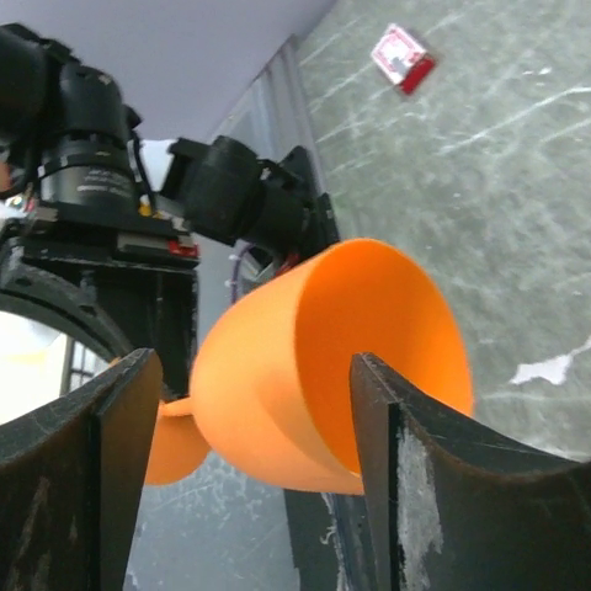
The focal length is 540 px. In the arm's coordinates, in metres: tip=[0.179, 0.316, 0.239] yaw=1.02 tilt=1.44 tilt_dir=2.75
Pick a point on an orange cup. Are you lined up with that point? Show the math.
Orange cup: pixel (249, 400)
Spot straight below the gripper: (300, 373)
Gap right in the image ~ -0.029 m
Gap up in the image ~ -0.001 m
Image right, in the arm's axes = (cos(yaw), sin(yaw)) = (cos(1.02), sin(1.02)) = (0.523, 0.852)
Image up, in the arm's axes = (-sin(yaw), cos(yaw)) = (-0.852, 0.523)
Move = gap right * image right + gap up * image up = -0.029 * (0.523, 0.852) + (-0.001) * (-0.852, 0.523) = (-0.014, -0.025) m
New position = tip + move = (0.179, 0.316) + (-0.014, -0.025) = (0.165, 0.291) m
Length of the move = sqrt((-0.014)**2 + (-0.025)**2) = 0.029 m
Lined up (within 0.02 m)? 0.029 >= 0.02, so no
